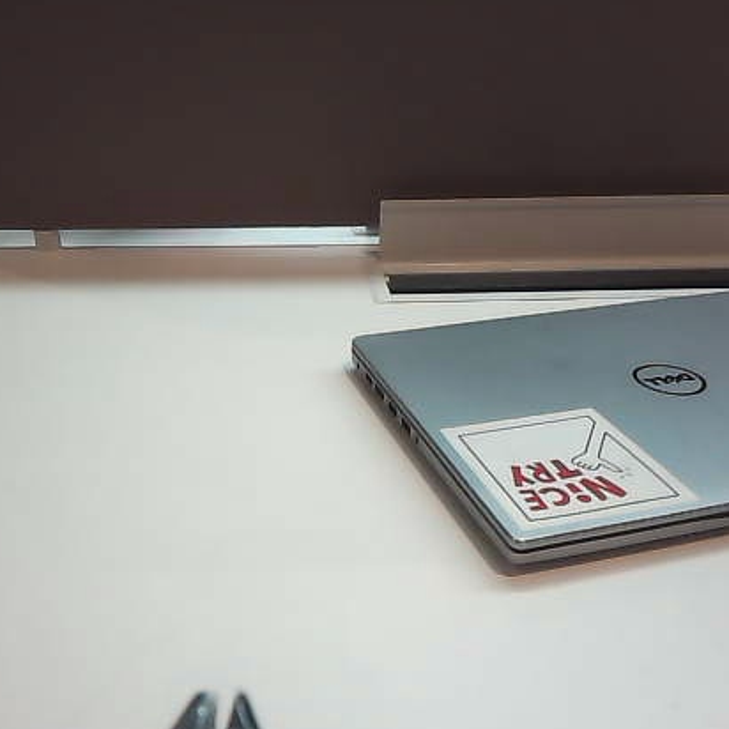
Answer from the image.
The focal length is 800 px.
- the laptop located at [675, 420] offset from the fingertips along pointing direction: 13in
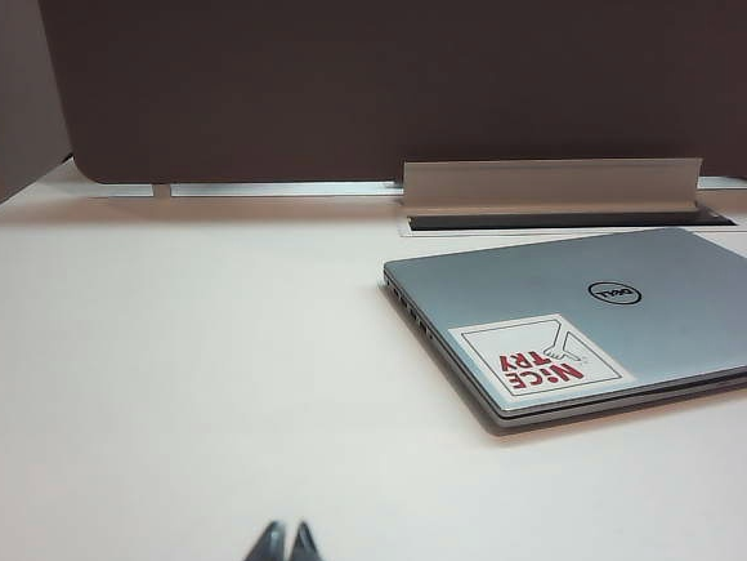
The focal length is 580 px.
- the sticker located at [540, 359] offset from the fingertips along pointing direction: 11in
